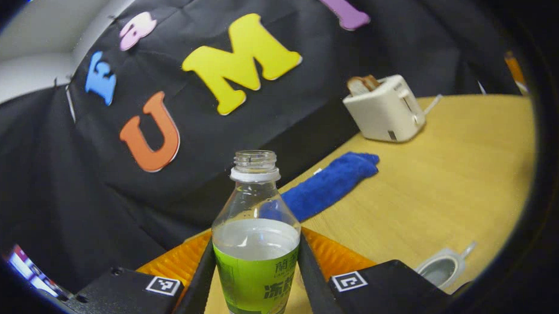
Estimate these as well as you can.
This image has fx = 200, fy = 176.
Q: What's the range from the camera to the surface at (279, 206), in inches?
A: About 4.5 in from the camera.
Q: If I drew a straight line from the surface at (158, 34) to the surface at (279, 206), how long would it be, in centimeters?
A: 81.0 cm
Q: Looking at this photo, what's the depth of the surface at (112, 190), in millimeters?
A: It's about 601 mm away.
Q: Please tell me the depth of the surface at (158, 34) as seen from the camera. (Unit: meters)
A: Approximately 0.473 m.
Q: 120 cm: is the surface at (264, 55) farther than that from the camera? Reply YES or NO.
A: NO.
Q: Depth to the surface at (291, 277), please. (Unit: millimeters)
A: Depth: 116 mm.
